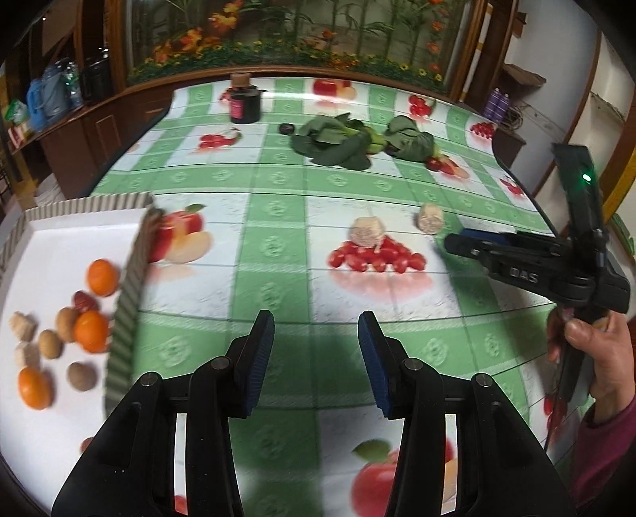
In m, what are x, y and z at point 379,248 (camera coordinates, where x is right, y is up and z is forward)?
(0.060, 0.011, 0.221)

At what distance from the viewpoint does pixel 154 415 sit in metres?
0.048

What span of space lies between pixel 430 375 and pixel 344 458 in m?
0.095

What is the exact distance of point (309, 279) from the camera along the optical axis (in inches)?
7.58

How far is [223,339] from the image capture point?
0.154m

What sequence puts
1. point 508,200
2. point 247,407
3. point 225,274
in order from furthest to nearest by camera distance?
point 508,200
point 225,274
point 247,407

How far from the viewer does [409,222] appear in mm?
251

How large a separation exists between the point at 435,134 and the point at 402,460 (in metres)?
0.580

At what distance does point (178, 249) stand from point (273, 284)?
0.308 feet

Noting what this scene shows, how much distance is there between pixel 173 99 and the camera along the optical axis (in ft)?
1.277

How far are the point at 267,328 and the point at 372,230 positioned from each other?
133 millimetres

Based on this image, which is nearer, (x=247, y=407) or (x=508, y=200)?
(x=247, y=407)

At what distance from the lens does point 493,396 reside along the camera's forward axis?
0.053m

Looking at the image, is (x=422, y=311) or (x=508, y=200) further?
(x=508, y=200)

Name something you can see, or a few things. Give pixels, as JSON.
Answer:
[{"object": "white tray", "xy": [90, 204]}]

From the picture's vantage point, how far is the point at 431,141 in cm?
32.1

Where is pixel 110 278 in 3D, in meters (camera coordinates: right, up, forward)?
(-0.164, -0.015, 0.146)

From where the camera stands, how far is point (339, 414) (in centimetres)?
13.2
